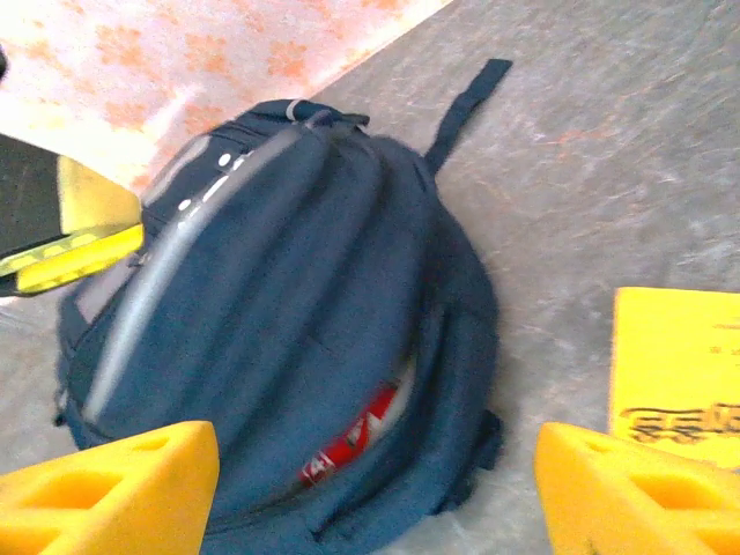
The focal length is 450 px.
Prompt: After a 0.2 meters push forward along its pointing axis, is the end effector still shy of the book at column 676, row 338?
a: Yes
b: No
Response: b

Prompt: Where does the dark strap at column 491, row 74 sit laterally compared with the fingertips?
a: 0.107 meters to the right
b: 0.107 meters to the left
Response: a

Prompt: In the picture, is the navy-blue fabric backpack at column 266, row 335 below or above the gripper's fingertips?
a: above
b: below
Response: a

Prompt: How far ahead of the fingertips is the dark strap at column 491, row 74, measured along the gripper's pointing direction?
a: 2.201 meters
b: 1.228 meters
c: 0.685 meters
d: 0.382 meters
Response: d

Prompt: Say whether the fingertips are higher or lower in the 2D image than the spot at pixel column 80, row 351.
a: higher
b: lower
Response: b

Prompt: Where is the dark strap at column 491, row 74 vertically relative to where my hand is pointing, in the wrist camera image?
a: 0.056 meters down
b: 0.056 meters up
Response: b

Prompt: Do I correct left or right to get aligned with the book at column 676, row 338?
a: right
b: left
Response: a

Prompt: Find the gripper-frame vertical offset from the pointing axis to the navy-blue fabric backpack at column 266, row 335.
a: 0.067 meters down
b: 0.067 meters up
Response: a

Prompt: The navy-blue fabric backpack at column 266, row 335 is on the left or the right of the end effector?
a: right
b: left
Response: b

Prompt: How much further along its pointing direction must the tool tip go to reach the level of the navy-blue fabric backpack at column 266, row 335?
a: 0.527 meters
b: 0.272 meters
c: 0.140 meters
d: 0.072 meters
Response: c

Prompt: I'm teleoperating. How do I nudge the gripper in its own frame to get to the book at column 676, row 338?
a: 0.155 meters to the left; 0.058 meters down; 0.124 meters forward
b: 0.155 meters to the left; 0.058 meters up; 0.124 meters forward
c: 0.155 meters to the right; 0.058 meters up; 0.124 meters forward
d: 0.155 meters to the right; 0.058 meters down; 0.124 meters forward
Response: d

